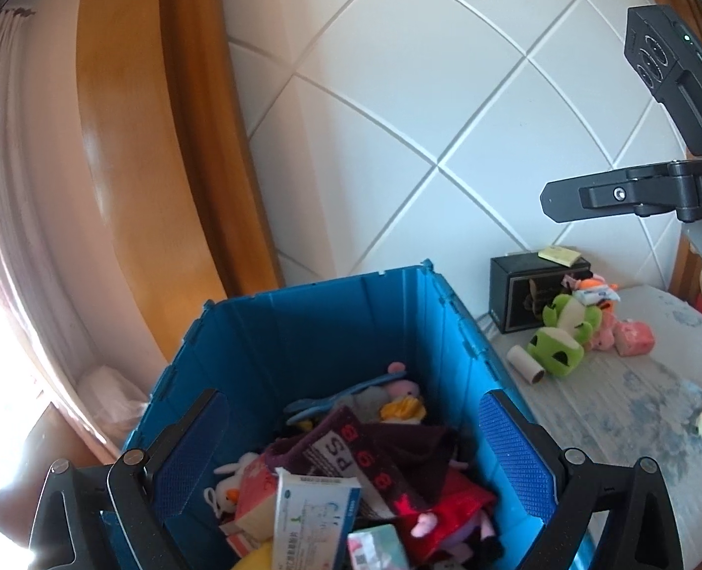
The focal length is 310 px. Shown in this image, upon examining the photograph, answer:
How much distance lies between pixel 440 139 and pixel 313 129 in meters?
0.306

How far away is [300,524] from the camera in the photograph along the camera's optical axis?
0.679 ft

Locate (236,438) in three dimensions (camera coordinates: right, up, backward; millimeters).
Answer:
(-189, -250, -430)

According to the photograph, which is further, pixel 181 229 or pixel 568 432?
pixel 181 229

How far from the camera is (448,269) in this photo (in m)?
0.818

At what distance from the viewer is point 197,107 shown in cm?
53.2

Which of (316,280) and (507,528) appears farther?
(316,280)

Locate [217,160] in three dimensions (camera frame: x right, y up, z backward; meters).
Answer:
(-0.294, 0.278, -0.593)

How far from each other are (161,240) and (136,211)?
104mm

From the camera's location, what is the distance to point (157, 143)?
52.0 centimetres

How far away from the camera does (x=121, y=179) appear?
0.550 meters

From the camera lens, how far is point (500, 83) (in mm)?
581

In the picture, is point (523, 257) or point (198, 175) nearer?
point (198, 175)

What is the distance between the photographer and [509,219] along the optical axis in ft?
2.443

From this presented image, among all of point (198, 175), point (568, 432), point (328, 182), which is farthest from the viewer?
point (328, 182)

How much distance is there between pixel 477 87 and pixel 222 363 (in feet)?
2.719

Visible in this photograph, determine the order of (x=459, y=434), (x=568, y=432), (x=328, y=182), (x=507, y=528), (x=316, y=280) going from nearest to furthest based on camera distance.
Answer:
1. (x=507, y=528)
2. (x=459, y=434)
3. (x=568, y=432)
4. (x=328, y=182)
5. (x=316, y=280)

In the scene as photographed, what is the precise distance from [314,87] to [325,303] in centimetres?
51.5

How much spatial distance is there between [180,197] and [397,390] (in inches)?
23.58

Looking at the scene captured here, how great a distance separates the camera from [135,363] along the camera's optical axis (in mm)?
1028

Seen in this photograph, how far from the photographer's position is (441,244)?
30.94 inches

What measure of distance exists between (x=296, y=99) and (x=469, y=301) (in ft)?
2.387

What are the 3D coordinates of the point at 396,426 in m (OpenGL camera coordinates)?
(0.050, -0.156, -0.311)
